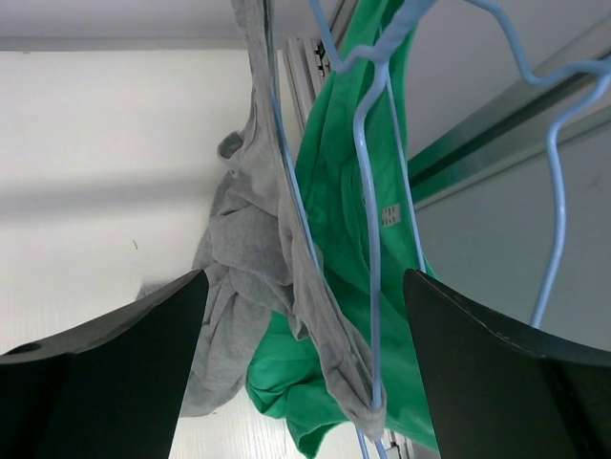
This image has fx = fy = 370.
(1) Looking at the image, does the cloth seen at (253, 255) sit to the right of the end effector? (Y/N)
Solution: N.
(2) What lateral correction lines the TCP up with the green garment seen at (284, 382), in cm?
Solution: Measured left/right from the fingertips, the green garment seen at (284, 382) sits 2.6 cm to the left.
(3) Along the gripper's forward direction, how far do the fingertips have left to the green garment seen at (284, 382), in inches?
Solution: The gripper's remaining advance to be level with the green garment seen at (284, 382) is 2.9 in.
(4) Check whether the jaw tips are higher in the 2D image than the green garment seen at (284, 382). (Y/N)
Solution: Y.
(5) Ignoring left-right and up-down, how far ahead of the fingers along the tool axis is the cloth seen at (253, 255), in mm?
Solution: The fingertips would draw even with the cloth seen at (253, 255) after a forward move of 170 mm.
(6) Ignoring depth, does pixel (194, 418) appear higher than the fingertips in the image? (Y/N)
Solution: N.
